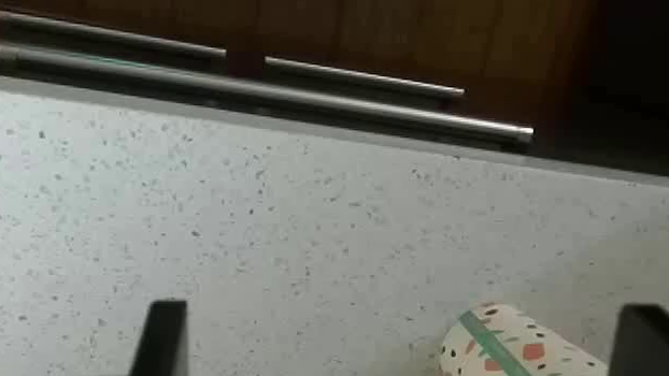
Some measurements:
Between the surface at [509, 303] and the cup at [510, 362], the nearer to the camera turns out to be the cup at [510, 362].
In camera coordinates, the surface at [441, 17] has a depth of 1278 millimeters.
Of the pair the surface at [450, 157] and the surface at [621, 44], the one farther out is the surface at [621, 44].
